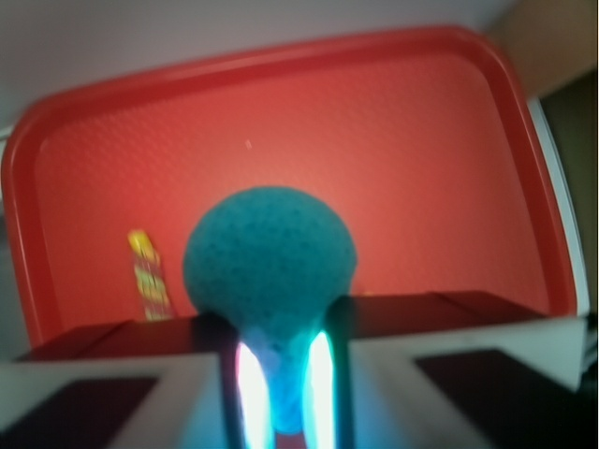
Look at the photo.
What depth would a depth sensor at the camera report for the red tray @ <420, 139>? Roughly 0.242 m from the viewpoint.
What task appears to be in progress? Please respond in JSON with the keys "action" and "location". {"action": "grasping a rounded teal object with a gripper", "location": "above a red tray"}
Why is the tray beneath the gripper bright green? The tray is red, not green.
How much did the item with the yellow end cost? The photo cannot show that.
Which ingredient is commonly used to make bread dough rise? Yeast.
